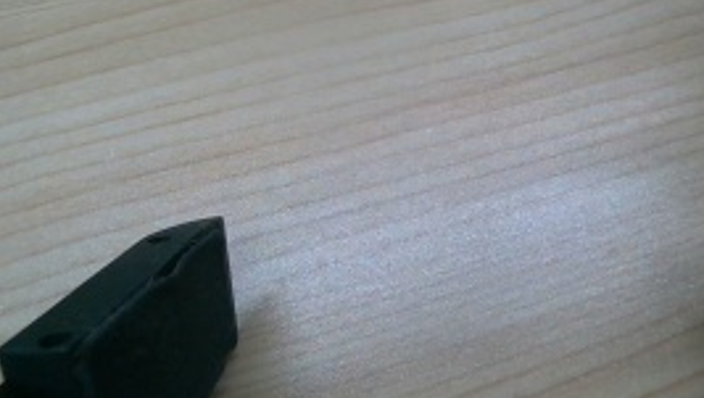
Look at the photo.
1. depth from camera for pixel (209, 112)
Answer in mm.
Approximately 149mm.
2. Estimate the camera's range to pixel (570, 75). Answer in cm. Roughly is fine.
Approximately 15cm.
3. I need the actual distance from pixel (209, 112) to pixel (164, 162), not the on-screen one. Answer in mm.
Approximately 17mm.
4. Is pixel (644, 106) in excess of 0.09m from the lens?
Yes.
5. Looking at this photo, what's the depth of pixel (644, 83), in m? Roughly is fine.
Approximately 0.14m.
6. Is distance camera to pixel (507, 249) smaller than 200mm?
Yes.
